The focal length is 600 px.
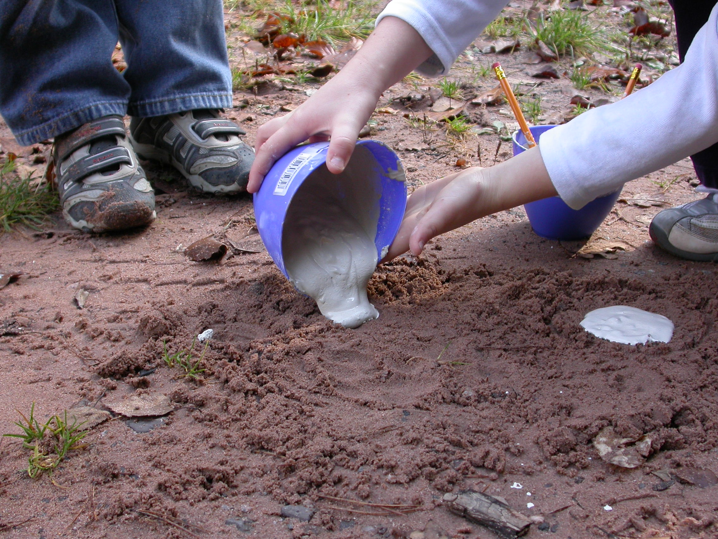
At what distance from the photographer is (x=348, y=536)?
3.75 ft

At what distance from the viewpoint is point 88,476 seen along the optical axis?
50.4 inches

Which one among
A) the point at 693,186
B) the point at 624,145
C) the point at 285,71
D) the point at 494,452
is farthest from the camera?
the point at 285,71

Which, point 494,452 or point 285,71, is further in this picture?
point 285,71

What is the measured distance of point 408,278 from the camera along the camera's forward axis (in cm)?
202

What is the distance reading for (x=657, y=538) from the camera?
1107mm

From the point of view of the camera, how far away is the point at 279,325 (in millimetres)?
1769

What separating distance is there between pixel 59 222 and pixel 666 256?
94.7 inches

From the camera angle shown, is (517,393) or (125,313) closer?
(517,393)

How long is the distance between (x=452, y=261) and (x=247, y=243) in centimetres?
78

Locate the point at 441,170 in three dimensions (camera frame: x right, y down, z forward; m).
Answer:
(0.38, -0.46, 2.76)

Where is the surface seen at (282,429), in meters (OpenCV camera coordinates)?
(-0.18, 0.37, 1.39)

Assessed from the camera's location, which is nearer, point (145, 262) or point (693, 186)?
point (145, 262)

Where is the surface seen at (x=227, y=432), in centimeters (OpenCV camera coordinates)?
(-31, 38, 140)

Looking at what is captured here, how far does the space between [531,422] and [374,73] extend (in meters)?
1.05

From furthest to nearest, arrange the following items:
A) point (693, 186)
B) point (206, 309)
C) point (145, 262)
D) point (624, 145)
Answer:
point (693, 186) > point (145, 262) > point (206, 309) > point (624, 145)

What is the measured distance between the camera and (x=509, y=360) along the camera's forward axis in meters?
1.60

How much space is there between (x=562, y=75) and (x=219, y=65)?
2257 mm

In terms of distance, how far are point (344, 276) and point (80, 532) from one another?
98cm

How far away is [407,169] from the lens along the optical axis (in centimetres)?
277

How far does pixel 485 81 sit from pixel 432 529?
316 centimetres

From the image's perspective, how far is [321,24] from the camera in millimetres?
4211

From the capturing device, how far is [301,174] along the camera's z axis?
1.60 meters
